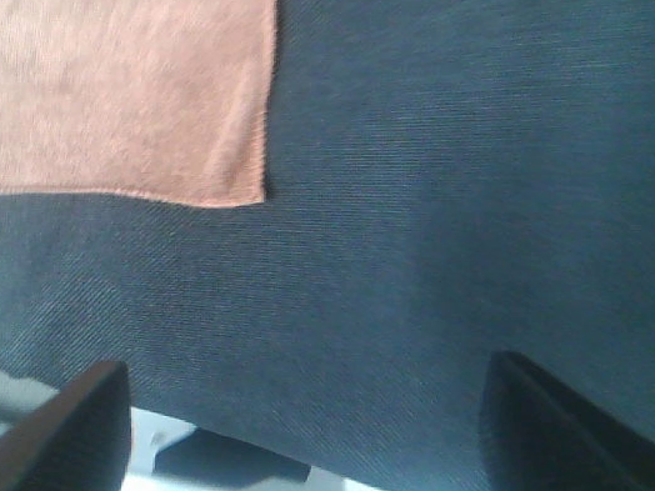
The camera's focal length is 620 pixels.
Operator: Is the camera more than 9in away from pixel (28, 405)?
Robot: Yes
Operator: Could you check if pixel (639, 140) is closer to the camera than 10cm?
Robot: No
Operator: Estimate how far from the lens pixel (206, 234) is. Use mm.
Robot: 265
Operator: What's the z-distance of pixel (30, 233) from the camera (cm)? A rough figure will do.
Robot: 29
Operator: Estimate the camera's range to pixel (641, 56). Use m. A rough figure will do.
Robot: 0.21
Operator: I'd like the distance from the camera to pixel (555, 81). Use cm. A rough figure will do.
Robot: 22
